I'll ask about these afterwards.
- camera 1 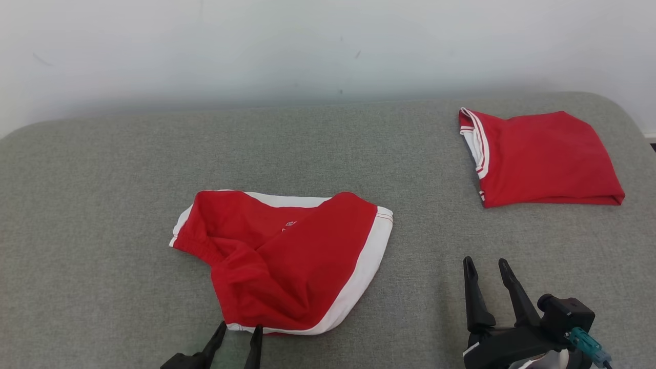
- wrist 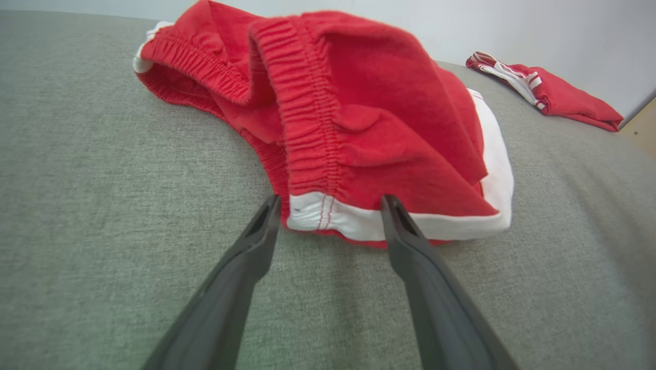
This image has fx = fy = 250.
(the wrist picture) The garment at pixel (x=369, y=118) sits 98 millimetres from the camera.
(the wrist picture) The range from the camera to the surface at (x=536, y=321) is 125 millimetres.
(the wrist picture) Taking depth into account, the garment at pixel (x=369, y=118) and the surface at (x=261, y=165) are 73 millimetres apart.
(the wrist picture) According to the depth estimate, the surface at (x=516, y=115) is 284 millimetres from the camera.
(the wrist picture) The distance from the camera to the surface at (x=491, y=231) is 124 millimetres.
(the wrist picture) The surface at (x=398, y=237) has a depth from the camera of 79 millimetres.
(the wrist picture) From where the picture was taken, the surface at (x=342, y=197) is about 102 millimetres away.
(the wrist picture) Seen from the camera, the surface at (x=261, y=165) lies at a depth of 144 millimetres.
